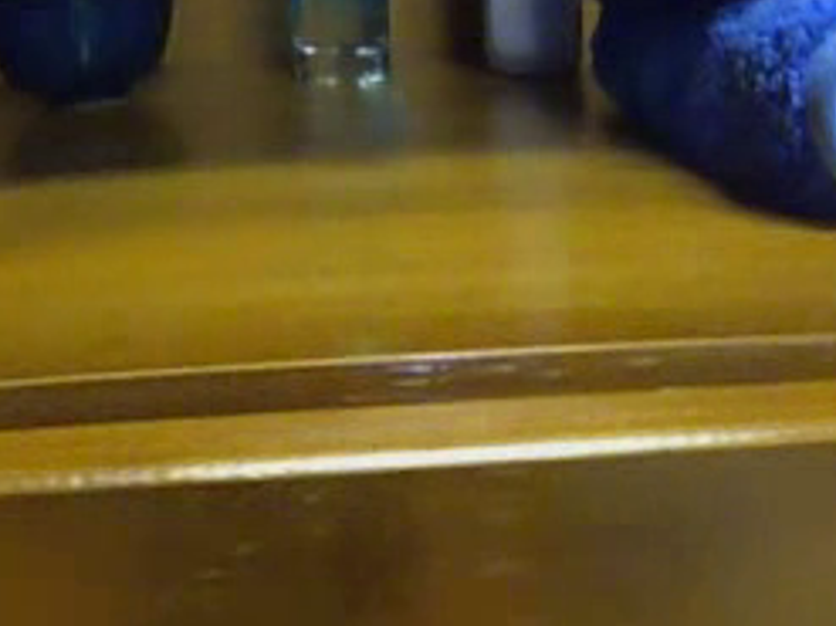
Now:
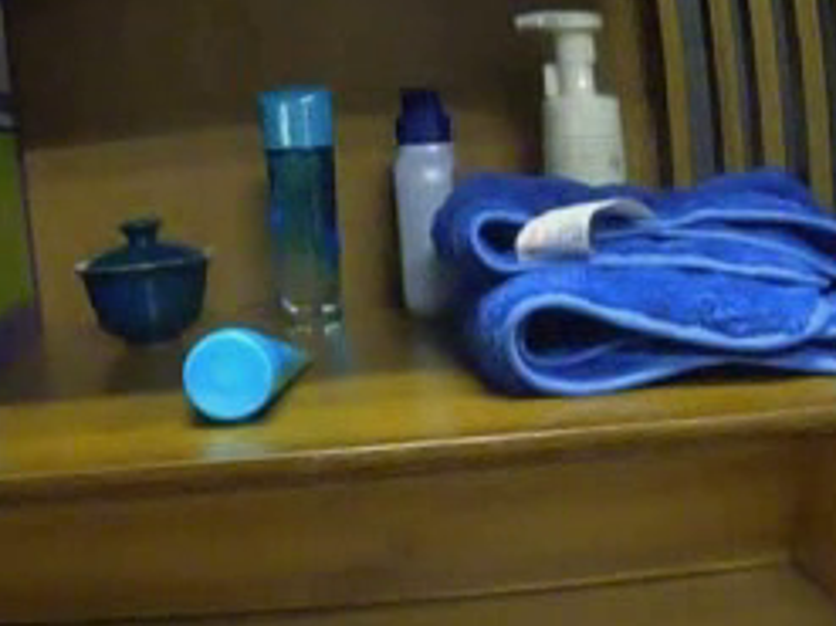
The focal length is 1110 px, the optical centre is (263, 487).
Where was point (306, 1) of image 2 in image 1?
out of view
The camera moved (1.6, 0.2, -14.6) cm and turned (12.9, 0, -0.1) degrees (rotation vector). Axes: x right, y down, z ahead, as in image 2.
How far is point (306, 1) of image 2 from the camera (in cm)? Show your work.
Match in image 1: out of view, so can't triangulate
Estimated depth ≈ 59.8 cm
